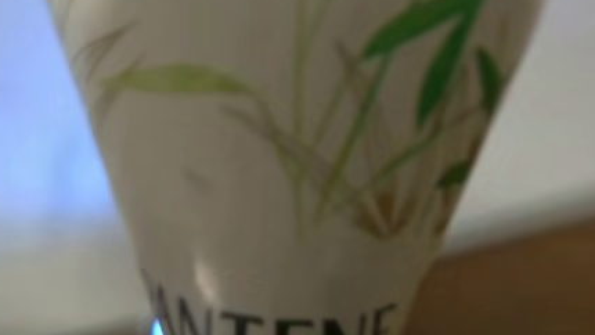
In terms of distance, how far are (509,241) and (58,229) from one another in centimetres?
23.8

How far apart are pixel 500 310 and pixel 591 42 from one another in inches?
4.89

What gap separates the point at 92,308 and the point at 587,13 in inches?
13.46

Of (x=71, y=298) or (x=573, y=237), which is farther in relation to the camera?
(x=71, y=298)

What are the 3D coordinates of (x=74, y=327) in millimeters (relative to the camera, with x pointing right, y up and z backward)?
(-183, -131, -355)

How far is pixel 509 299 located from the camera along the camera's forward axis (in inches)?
8.56

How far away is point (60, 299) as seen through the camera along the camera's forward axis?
1.030ft

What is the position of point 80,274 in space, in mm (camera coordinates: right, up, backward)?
(-142, -70, -284)

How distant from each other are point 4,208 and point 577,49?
0.268m

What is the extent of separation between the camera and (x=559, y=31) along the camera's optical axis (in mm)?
159

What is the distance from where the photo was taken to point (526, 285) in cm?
21.7

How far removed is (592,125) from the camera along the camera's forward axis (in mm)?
193

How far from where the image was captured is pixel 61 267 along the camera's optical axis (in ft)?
0.906

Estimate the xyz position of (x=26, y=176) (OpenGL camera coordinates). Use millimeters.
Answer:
(-130, -4, -207)

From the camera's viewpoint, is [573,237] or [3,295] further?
[3,295]

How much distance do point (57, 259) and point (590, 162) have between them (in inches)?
11.52

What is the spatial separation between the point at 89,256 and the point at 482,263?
0.222m

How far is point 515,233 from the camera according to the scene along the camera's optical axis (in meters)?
0.230

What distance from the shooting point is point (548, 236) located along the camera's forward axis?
0.728 ft

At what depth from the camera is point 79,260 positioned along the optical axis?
0.887ft
